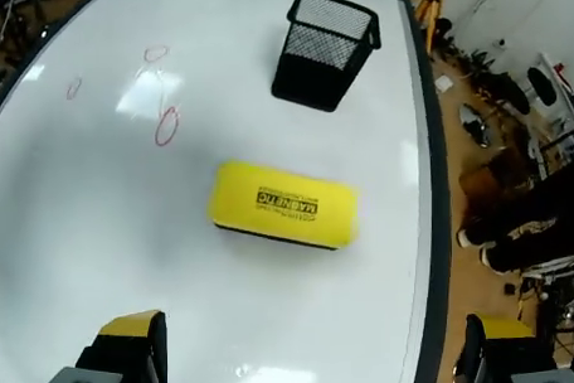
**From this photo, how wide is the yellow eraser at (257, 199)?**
Around 0.050m across.

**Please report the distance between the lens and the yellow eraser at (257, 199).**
0.189m from the camera.

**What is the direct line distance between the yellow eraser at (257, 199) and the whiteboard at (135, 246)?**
Somewhere around 0.108m.

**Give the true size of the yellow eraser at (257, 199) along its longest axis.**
I'd guess 0.109m.

